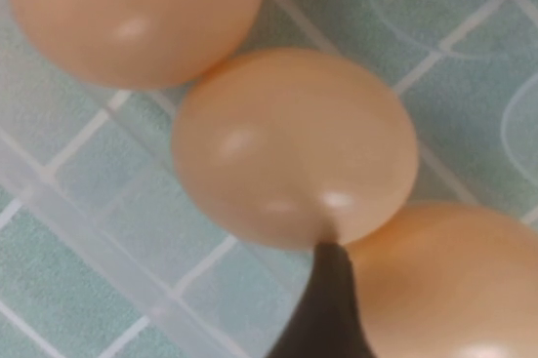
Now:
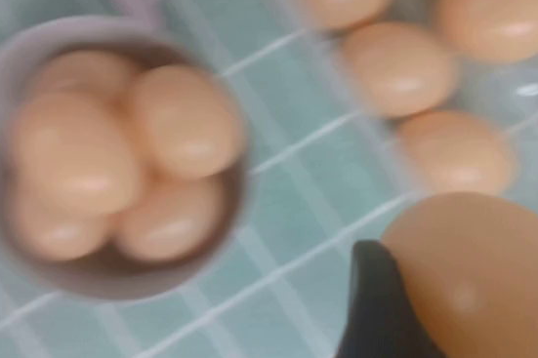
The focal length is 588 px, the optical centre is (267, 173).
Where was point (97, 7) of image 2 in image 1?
out of view
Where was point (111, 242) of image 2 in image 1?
out of view
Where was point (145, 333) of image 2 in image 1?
out of view
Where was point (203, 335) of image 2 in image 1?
out of view
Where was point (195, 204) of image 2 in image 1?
out of view
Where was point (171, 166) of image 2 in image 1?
out of view
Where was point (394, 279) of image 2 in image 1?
on the gripper
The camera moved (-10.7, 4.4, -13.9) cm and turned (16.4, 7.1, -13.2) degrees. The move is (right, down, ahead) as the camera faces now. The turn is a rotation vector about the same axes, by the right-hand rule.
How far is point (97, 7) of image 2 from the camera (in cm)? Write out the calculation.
Same point in image 1: out of view, so can't triangulate
Depth by eye ≈ 28.6 cm
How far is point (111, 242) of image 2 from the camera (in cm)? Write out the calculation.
Same point in image 1: out of view, so can't triangulate
Depth by eye ≈ 25.5 cm
